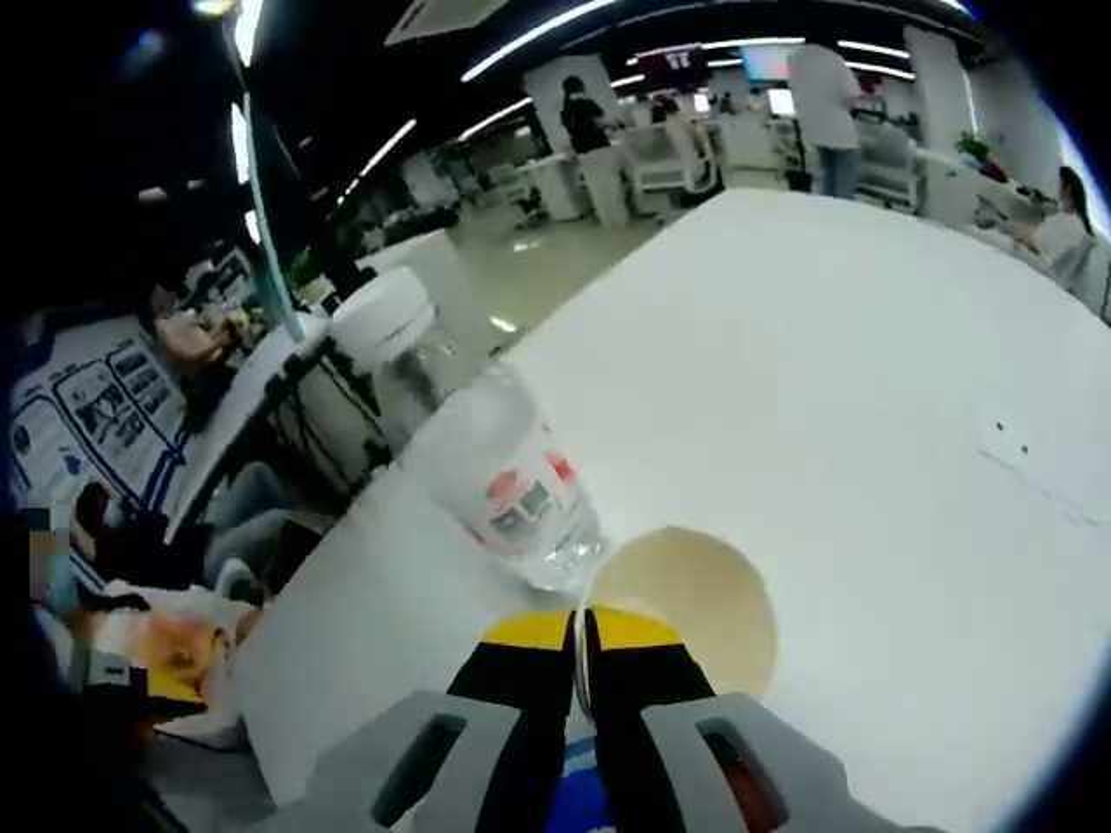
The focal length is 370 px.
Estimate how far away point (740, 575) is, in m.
0.115
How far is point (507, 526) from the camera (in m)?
0.134
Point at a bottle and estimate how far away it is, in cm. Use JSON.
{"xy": [464, 426], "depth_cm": 11.1}
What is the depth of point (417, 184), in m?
3.566
